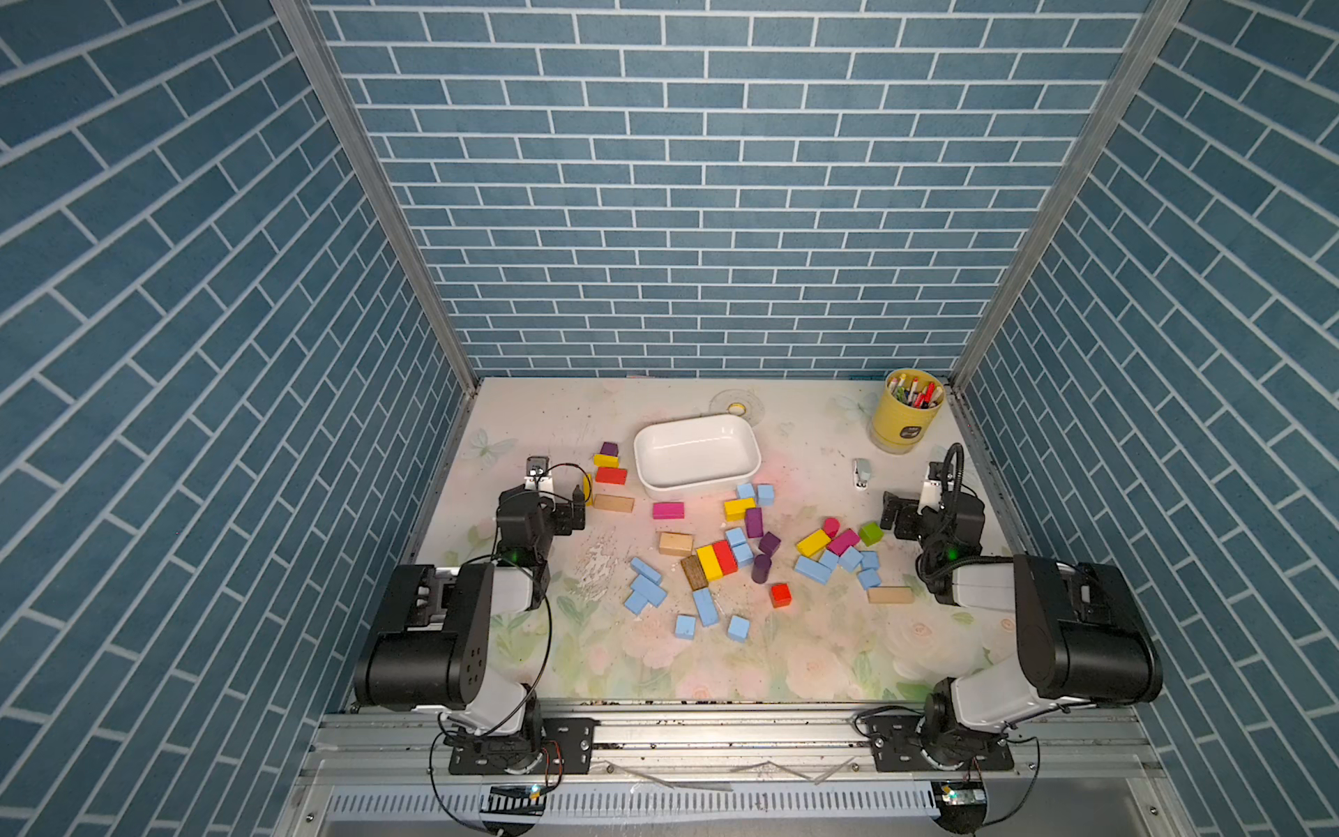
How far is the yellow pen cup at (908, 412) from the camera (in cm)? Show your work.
Actual span: about 18.2 cm
Opposite edges: (897, 454), (920, 369)
Span in the image = sqrt((920 - 897)^2 + (454 - 369)^2) = 88 px
Focal length: about 510 px
Depth = focal length * actual span / span in the image = 510 * 18.2 / 88 = 105.5 cm
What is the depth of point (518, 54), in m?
0.758
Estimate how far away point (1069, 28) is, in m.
0.743
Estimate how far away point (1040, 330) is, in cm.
98.8
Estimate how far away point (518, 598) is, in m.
0.651
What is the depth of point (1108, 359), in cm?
82.4
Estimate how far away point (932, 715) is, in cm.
67.7
